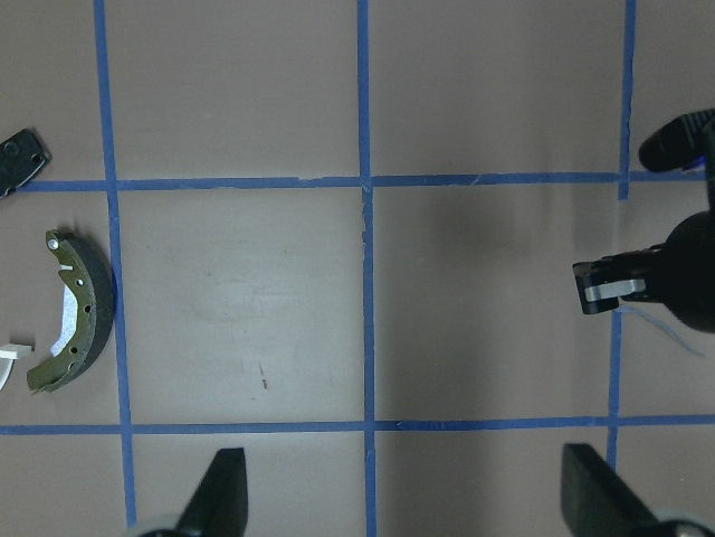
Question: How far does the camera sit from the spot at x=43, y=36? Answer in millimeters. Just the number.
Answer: 471

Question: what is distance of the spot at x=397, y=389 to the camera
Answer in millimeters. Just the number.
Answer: 511

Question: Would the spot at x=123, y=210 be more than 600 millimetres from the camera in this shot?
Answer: No.

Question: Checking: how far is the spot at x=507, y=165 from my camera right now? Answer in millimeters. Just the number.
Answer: 486

